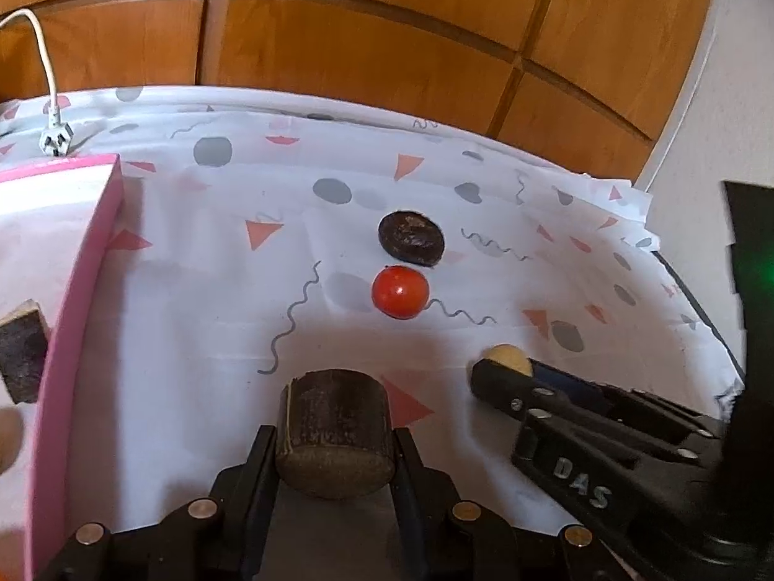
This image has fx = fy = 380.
the red tomato near (399, 291) broader than 1.6 cm
Return a boolean. true
Between the yellowish fruit near (509, 355) and the red tomato near (399, 291), how far is it? No need to be exact. approx. 6 cm
